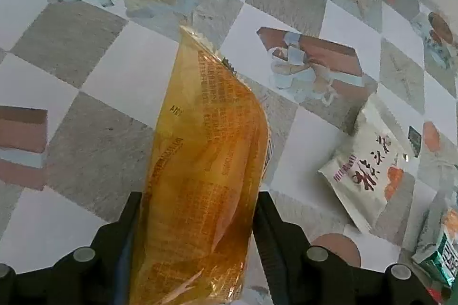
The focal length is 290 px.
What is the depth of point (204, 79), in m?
0.106
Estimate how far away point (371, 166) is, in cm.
16.7
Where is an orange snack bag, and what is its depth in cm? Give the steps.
Position in the image: (210, 140)
Edges: (147, 173), (257, 195)
Span in pixels = sqrt((257 - 147)^2 + (195 - 173)^2) = 112 px
Actual span: about 3.9 cm
Depth = focal length * actual span / span in pixels = 290 * 3.9 / 112 = 10.1 cm
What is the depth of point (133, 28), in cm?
18.9
